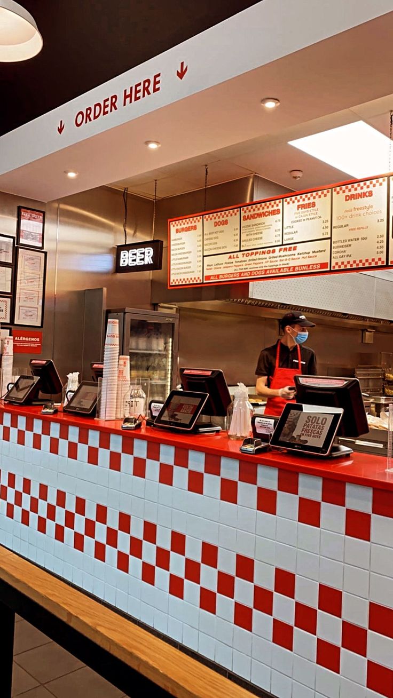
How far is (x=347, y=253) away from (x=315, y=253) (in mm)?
234

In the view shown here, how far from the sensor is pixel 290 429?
1.93 metres

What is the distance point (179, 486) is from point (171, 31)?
2261mm

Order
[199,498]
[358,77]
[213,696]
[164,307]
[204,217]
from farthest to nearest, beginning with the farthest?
[164,307]
[204,217]
[358,77]
[199,498]
[213,696]

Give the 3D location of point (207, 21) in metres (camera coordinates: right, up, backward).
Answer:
(0.06, 1.59, -2.75)

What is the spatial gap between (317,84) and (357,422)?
1.65 meters

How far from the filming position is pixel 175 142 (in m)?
3.44

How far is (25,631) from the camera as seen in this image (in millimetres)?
3055

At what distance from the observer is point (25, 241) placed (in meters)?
5.07

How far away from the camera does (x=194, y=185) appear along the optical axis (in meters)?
5.54

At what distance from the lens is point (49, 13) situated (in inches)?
116

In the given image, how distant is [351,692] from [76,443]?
5.14ft

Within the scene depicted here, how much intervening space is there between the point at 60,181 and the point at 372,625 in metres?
3.86

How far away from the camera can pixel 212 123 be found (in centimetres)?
314

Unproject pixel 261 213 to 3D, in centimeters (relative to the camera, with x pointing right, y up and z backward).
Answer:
(47, 99, -411)

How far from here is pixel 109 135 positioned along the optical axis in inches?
134

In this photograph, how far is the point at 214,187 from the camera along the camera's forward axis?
17.7 ft

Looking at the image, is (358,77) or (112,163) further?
(112,163)

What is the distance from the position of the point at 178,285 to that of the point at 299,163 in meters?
1.39

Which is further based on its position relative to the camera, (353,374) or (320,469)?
(353,374)

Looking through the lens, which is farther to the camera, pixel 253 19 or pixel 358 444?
pixel 358 444

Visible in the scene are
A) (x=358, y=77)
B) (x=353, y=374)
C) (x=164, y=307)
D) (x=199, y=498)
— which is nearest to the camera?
(x=199, y=498)

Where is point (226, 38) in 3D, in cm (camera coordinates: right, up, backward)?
(14, 148, -271)
